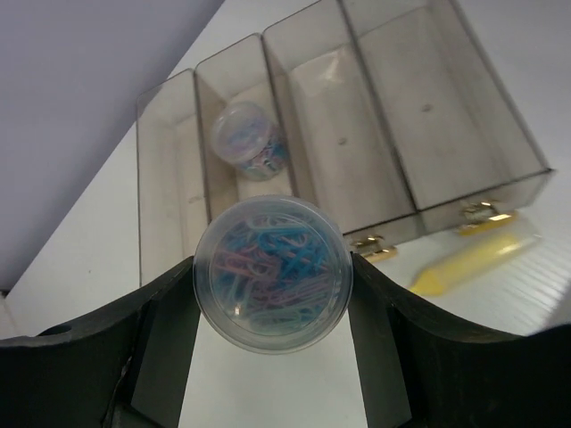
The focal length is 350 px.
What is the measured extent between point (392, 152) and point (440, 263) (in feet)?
0.345

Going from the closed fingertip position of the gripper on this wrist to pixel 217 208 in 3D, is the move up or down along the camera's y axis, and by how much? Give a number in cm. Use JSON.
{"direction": "up", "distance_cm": 2.6}

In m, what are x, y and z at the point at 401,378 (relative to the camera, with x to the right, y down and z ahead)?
(0.025, 0.036, 0.077)

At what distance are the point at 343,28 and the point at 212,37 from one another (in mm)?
192

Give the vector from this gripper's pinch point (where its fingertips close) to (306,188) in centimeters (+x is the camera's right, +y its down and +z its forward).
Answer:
(2.2, -4.3, 15.2)

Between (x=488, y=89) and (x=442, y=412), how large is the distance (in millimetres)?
245

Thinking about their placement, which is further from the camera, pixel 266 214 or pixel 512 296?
pixel 512 296

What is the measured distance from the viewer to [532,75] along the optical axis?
28.2 centimetres

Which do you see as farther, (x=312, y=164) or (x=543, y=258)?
(x=312, y=164)

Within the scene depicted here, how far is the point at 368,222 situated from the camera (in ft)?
0.990

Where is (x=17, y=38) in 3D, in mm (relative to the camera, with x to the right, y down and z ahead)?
(-277, -182, 358)

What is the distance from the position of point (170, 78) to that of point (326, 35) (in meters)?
0.167

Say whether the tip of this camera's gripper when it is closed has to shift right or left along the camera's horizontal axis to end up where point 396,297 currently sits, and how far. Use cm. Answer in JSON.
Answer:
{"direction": "right", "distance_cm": 3.5}

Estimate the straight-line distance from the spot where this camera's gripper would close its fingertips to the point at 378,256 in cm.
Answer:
13.2

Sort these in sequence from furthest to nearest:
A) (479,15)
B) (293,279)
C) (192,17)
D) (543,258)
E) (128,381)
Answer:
(192,17), (479,15), (543,258), (293,279), (128,381)

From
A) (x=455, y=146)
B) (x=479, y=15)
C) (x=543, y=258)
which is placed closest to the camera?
(x=543, y=258)

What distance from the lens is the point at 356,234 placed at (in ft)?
0.789

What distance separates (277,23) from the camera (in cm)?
33.0

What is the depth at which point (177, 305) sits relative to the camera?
0.111m

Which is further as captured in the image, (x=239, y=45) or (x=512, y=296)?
(x=239, y=45)

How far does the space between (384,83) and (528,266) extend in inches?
7.86

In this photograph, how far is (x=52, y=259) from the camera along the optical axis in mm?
456

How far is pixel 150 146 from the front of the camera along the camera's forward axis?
377 mm

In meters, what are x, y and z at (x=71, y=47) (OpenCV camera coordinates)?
(-0.244, -0.191, 0.394)

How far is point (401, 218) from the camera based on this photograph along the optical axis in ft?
0.753

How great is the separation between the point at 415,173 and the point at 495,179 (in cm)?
6.0

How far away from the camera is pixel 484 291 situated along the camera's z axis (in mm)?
252
